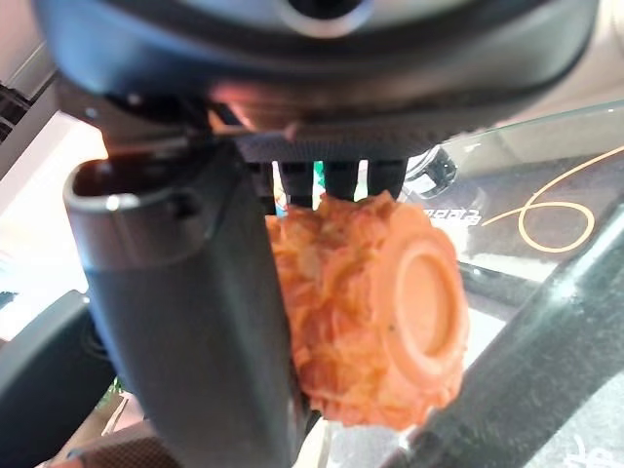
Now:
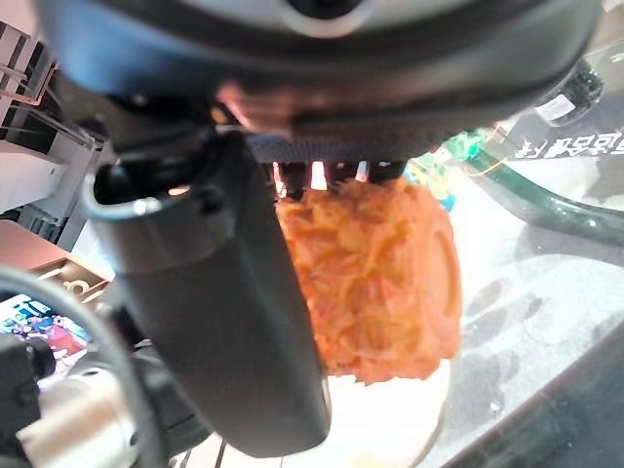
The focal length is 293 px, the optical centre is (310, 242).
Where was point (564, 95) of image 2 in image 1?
[428, 174]
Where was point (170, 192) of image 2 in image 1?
moved
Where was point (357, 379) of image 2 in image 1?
moved
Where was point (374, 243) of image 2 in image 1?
moved
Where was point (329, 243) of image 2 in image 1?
moved
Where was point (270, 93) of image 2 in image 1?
on the gripper
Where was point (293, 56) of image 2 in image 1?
on the gripper
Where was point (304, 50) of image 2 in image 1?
on the gripper
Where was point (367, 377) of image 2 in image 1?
moved
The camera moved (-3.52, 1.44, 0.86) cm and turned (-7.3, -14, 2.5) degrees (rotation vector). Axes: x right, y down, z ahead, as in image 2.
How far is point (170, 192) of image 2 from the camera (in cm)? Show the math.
In image 1: it moved, so can't triangulate
Depth ~ 5.6 cm
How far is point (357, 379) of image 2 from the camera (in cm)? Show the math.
In image 1: it moved, so can't triangulate
Depth ~ 8.9 cm
